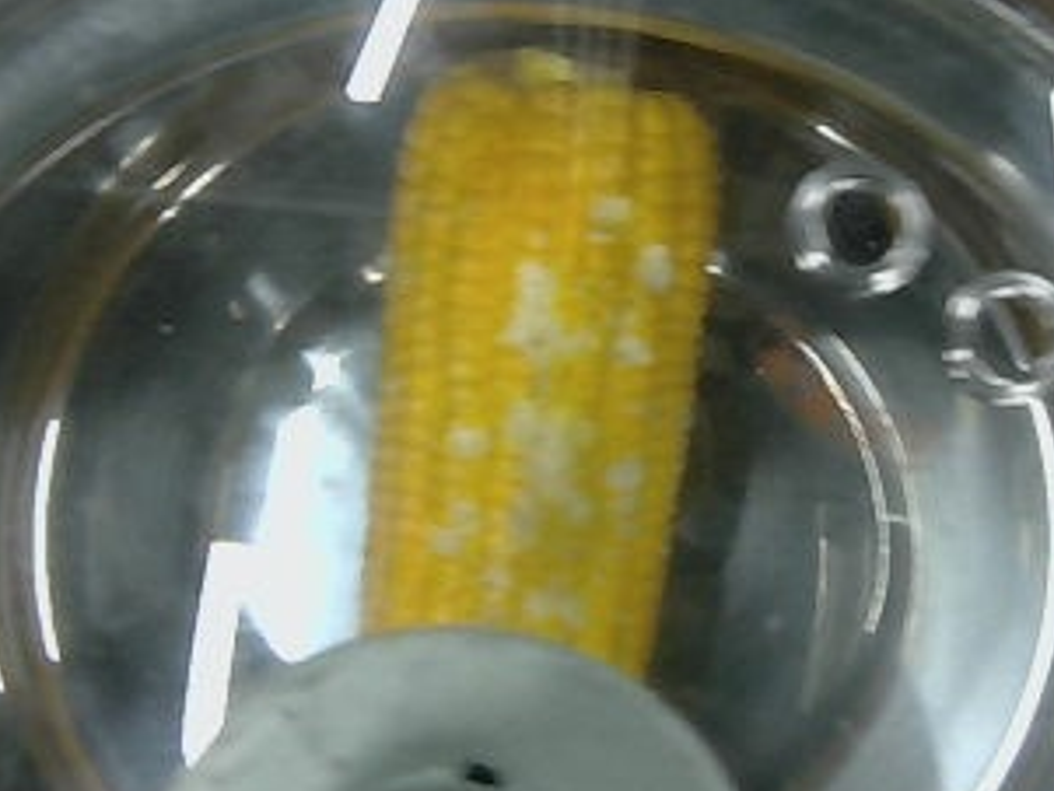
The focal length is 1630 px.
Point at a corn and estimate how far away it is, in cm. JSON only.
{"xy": [558, 187], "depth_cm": 24.2}
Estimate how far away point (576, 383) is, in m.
0.247
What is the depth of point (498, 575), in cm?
25.1
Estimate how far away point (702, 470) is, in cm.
29.9
